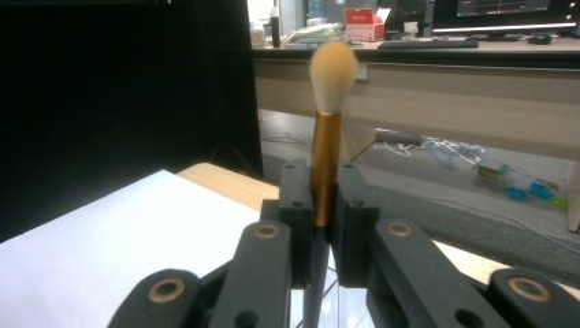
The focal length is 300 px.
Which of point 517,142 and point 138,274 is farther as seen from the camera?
point 517,142

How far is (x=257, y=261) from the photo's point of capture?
5.9 centimetres

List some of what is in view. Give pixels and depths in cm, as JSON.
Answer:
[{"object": "makeup brush", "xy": [327, 137], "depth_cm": 8.3}]

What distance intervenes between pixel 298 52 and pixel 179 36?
0.508 m

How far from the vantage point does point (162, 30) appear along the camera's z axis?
1.179 m

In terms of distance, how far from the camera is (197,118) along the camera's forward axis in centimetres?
141.4

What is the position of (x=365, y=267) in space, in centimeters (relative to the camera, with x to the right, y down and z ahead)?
(2.0, 2.8, 7.9)

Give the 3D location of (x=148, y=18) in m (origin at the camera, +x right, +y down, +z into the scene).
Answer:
(-0.538, -0.554, 1.124)

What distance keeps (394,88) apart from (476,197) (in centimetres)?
71.2

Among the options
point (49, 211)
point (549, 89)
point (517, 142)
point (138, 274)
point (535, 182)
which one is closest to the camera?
point (138, 274)

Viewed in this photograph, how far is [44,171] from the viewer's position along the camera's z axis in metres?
0.920

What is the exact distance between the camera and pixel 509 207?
1.445 metres

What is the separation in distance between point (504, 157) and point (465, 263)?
176.2cm

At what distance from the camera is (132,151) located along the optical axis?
115.6 centimetres

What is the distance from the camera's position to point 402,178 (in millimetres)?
1748

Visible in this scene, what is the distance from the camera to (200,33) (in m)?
1.335

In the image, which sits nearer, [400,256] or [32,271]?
[400,256]

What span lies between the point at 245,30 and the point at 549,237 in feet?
5.156
